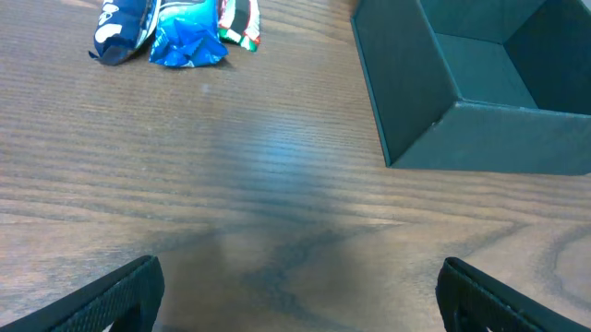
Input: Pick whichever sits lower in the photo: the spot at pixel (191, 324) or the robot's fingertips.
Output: The spot at pixel (191, 324).
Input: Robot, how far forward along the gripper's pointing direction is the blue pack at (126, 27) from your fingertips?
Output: 15 cm forward.
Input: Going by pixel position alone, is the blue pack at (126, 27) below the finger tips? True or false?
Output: False.
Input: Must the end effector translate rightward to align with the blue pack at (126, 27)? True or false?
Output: false
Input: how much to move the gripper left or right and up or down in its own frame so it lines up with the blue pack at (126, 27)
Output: 12 cm left / 7 cm up.
